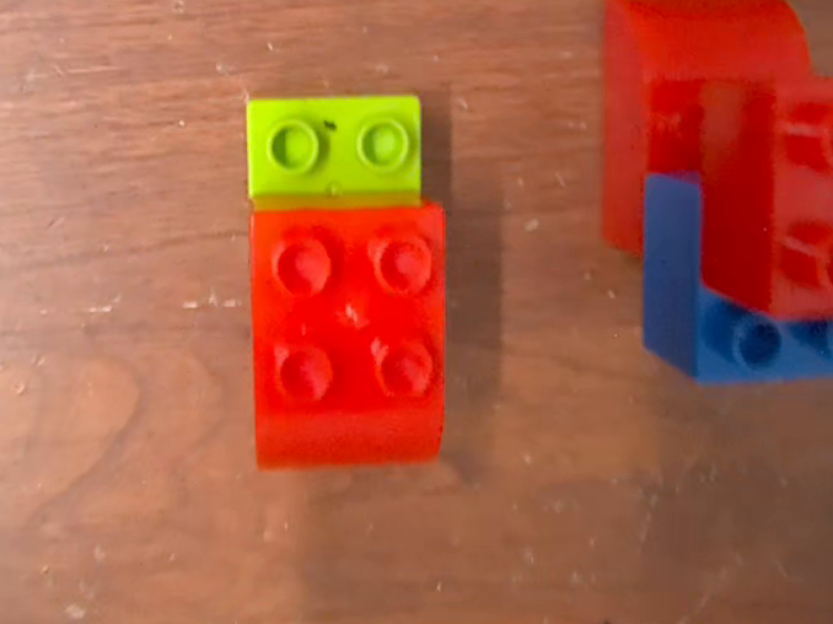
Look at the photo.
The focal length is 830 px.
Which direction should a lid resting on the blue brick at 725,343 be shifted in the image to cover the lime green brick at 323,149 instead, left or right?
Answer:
left
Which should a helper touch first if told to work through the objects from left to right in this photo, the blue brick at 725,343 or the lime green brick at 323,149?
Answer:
the lime green brick
